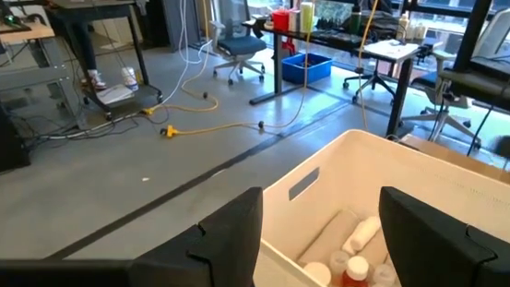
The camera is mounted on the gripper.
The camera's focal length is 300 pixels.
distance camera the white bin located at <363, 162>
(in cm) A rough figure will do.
56 cm, roughly.

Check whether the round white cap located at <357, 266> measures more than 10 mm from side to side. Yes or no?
yes

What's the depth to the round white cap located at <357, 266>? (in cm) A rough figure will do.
Its depth is about 45 cm.

